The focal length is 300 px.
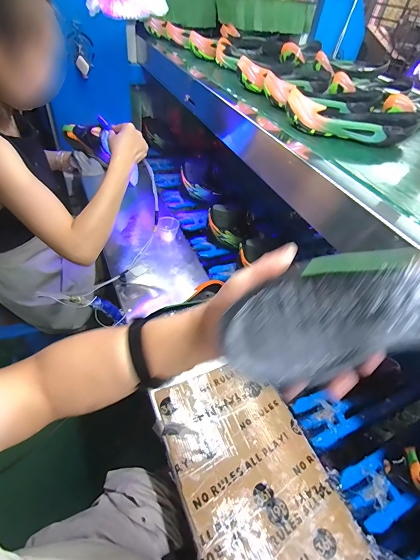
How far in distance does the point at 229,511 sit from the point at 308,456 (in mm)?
163

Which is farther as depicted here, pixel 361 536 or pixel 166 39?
pixel 166 39

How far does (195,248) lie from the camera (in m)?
0.939

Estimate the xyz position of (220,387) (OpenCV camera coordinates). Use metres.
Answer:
(0.021, 0.213, 0.595)

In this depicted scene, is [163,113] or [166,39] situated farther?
[163,113]

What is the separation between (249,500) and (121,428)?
615 millimetres

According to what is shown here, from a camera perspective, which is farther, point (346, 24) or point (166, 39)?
point (346, 24)

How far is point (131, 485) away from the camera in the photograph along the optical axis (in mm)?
568

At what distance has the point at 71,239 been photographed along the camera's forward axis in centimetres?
60.4

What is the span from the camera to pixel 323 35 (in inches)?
52.46

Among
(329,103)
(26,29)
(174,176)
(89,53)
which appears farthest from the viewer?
(174,176)

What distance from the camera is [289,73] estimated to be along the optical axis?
813mm

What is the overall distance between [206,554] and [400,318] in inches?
16.96

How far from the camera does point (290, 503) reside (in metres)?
0.478

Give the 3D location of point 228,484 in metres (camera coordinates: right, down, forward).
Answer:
(0.030, 0.332, 0.489)

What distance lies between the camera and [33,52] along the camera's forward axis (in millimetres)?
570

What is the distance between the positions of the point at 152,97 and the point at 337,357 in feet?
4.217

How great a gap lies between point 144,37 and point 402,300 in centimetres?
123.7

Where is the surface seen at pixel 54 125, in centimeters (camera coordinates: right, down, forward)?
(-55.5, -55.2, 107.7)

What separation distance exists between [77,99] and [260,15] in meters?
0.792

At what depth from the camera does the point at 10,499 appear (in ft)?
2.577

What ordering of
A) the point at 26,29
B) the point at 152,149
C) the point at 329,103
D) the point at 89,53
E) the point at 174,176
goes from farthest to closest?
the point at 152,149, the point at 174,176, the point at 89,53, the point at 329,103, the point at 26,29

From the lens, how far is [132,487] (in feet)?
1.856
